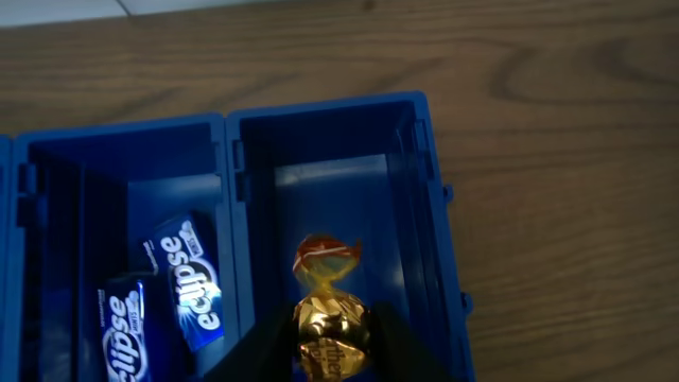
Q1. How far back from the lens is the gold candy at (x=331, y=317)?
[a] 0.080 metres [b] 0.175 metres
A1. [a]

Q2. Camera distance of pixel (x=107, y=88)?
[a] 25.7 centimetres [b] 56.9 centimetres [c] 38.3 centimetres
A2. [a]

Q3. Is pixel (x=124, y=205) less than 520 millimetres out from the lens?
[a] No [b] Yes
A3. [b]

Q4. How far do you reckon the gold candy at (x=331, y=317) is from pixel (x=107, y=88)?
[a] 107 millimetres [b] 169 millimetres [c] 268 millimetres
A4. [c]

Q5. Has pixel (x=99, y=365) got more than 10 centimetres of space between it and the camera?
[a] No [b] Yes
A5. [b]

